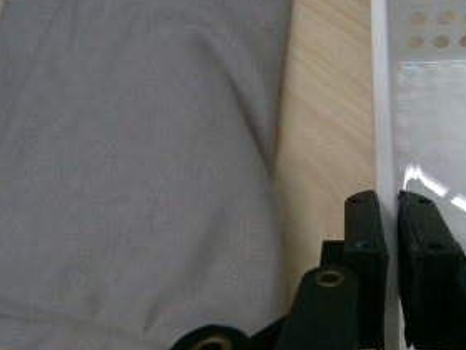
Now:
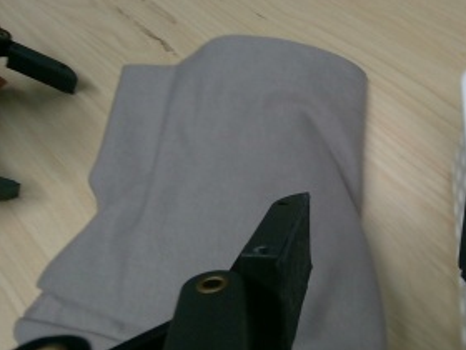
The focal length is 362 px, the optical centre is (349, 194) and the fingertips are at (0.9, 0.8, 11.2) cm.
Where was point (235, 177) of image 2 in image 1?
[107, 114]
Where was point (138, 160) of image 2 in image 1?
[3, 100]
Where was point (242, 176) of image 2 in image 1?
[115, 112]
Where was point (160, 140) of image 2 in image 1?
[26, 76]
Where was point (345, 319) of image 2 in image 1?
[233, 272]
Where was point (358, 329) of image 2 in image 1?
[246, 282]
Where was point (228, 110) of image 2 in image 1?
[106, 36]
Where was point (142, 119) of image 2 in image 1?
[14, 52]
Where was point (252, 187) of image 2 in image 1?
[125, 124]
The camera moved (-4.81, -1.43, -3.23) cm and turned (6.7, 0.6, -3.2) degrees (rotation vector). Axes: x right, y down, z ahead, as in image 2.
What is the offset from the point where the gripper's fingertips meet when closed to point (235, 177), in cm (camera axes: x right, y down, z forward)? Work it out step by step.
Same point in image 1: (107, 114)
Lens distortion: small
With the camera's turn undone = (107, 114) rotated by (-6.7, -0.6, 3.2) degrees = (110, 144)
Parallax in x = 110 − 235 = -125 px
Pixels from centre = 110 − 349 = -239 px
Depth = (focal length × move right − pixels from centre × move ahead) / parallax = (362 × (-4.81) − (-239) × (-3.23)) / (-125) = (-1741.22 − 771.97) / (-125) = -2513.19 / (-125) = 20.1 cm
Right of the camera = (x − centre x) × depth / focal length = (235 − 349) × 20.1 / 362 = -6.3 cm
Down from the camera = (y − centre y) × depth / focal length = (177 − 194) × 20.1 / 362 = -0.9 cm
From the fingertips = (right, down, depth) − fingertips = (-6.3, -0.9, 20.1) − (0.9, 0.8, 11.2) = (-7.2, -1.7, 8.9) cm
Between the fingers? no
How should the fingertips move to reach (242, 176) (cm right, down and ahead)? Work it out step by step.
Same point in image 1: (115, 112)
Lens distortion: small
With the camera's turn undone = (115, 112) rotated by (-6.7, -0.6, 3.2) degrees = (118, 142)
Parallax in x = 118 − 242 = -124 px
Pixels from centre = 118 − 349 = -231 px
Depth = (focal length × move right − pixels from centre × move ahead) / parallax = (362 × (-4.81) − (-231) × (-3.23)) / (-124) = (-1741.22 − 746.13) / (-124) = -2487.35 / (-124) = 20.1 cm
Right of the camera = (x − centre x) × depth / focal length = (242 − 349) × 20.1 / 362 = -5.9 cm
Down from the camera = (y − centre y) × depth / focal length = (176 − 194) × 20.1 / 362 = -1.0 cm
From the fingertips = (right, down, depth) − fingertips = (-5.9, -1.0, 20.1) − (0.9, 0.8, 11.2) = (-6.8, -1.8, 8.9) cm
Between the fingers? no
